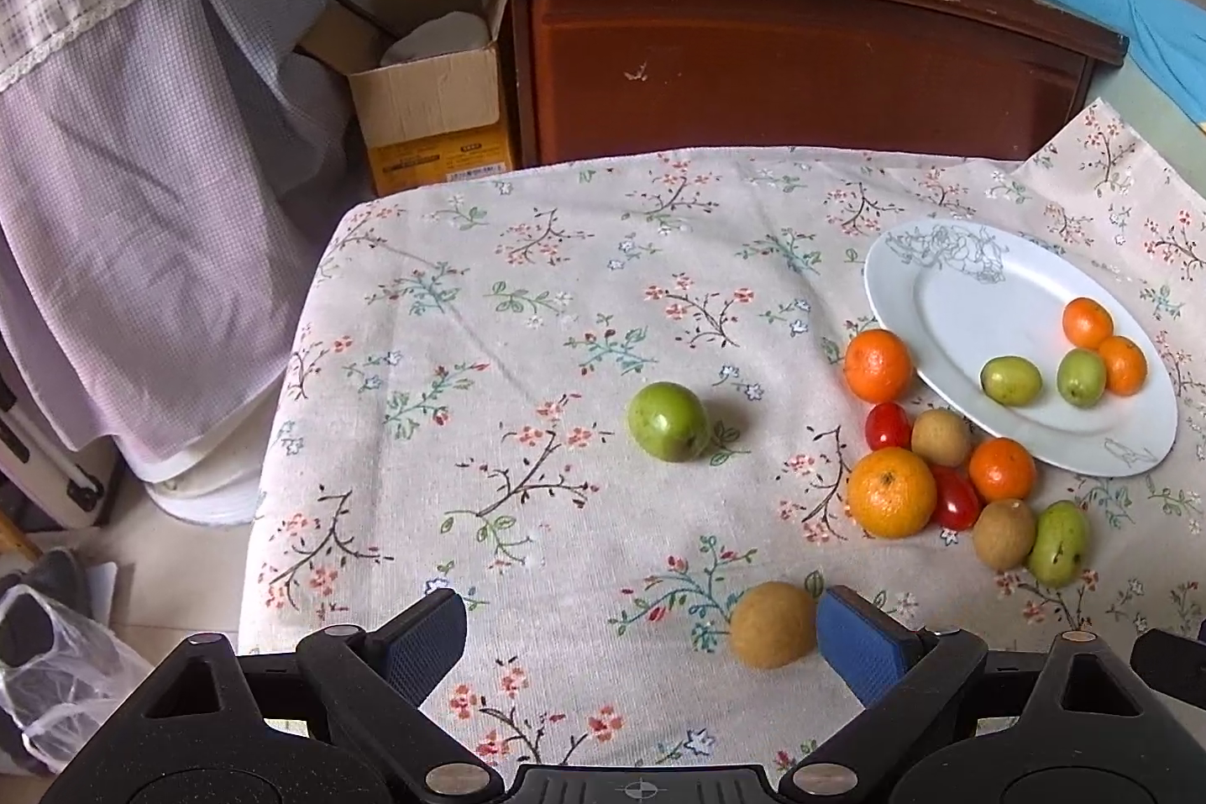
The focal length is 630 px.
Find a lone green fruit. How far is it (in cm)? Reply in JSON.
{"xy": [666, 421], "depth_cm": 23.4}
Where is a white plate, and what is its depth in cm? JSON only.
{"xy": [952, 302], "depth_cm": 32.2}
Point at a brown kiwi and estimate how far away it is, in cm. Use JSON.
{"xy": [773, 623], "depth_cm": 18.4}
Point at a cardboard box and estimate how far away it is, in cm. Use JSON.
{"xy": [427, 104], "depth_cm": 44.7}
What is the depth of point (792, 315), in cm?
30.5
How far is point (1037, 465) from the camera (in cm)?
24.7
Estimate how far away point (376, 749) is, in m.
0.065
